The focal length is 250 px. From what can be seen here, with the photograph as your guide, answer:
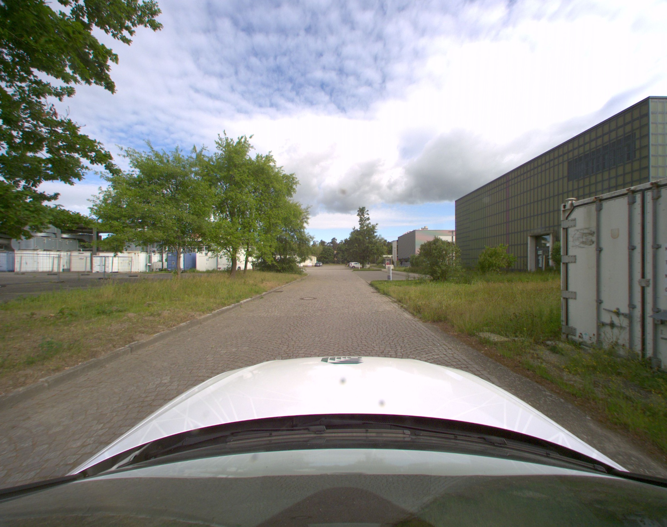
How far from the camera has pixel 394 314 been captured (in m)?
7.39

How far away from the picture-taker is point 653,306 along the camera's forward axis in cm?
327

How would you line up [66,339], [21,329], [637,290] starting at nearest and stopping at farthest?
[637,290], [66,339], [21,329]

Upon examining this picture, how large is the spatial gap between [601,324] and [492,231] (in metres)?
27.7

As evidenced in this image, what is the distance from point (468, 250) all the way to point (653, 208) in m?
32.4

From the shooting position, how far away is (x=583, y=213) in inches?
167

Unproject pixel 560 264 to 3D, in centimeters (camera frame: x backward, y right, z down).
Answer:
(-455, 406, 5)

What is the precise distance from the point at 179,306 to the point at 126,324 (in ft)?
5.78

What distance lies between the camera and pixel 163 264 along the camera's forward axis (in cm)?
3859

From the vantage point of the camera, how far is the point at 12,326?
476cm

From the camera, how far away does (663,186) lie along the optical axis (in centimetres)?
317

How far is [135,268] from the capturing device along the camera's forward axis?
113 ft

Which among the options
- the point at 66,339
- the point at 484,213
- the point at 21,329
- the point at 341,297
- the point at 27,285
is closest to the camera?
the point at 66,339

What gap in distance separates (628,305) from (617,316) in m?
0.24

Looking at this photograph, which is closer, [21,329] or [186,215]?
[21,329]

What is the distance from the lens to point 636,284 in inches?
137

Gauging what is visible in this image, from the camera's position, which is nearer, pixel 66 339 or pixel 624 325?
pixel 624 325

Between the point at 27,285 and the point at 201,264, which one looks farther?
the point at 201,264

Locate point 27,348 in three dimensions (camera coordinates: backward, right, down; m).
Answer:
(-3.77, -4.68, 1.28)

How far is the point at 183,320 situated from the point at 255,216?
1244 centimetres

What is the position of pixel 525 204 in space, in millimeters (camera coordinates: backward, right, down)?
(-22842, 17146, -5198)

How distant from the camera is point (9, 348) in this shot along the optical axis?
3922 mm

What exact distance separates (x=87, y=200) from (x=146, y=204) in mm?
2519
